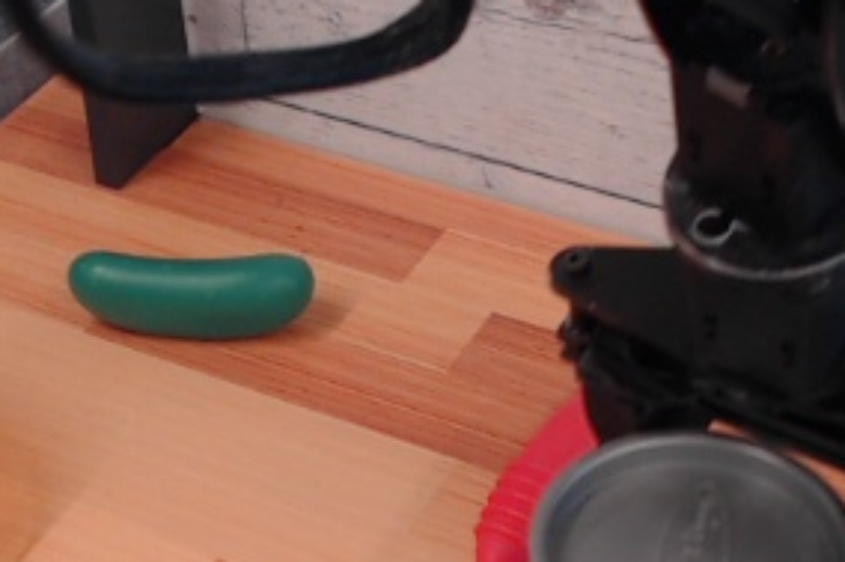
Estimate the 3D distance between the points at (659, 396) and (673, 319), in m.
0.031
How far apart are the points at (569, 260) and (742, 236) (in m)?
0.067
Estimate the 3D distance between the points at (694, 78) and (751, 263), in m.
0.034
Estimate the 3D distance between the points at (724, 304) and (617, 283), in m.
0.038
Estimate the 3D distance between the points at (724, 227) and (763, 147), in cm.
2.4
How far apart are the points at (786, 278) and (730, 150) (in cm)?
2.5
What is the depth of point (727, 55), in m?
0.290
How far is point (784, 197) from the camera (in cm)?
29.9
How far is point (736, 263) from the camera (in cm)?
31.0
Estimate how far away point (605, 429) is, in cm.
39.2
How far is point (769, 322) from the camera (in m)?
0.333
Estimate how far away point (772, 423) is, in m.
0.372
